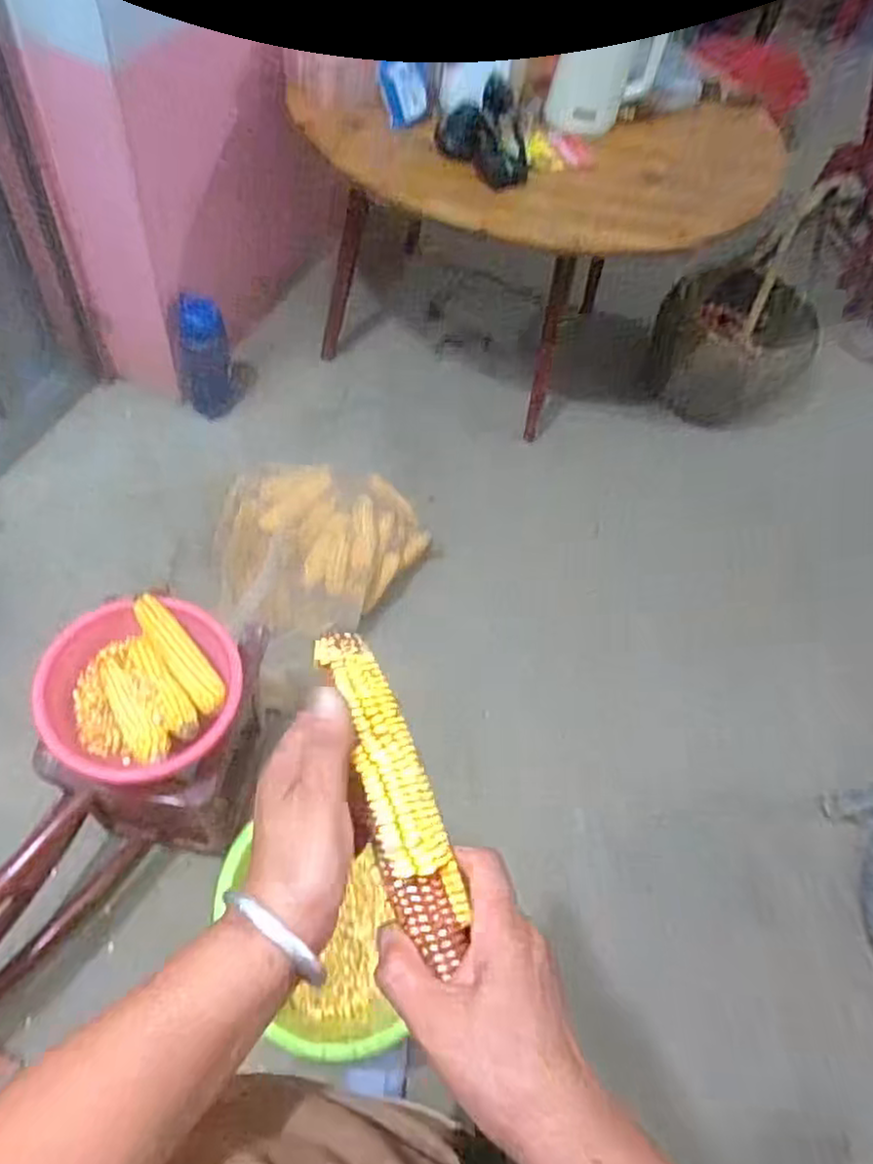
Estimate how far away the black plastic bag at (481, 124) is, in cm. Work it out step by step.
Edges: (494, 73), (494, 189)
Actual size ≈ 23.2 cm
Size in the image = 189 − 73 = 116 px
Focal length ≈ 690 px
Distance from the camera = focal length × actual size / size in the image = 690 × 23.2 / 116 = 138.0 cm
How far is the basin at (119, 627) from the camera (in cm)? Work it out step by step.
Edges: (29, 692), (243, 692)
Actual size ≈ 31.1 cm
Size in the image = 243 − 29 = 214 px
Distance from the camera = focal length × actual size / size in the image = 690 × 31.1 / 214 = 100.3 cm
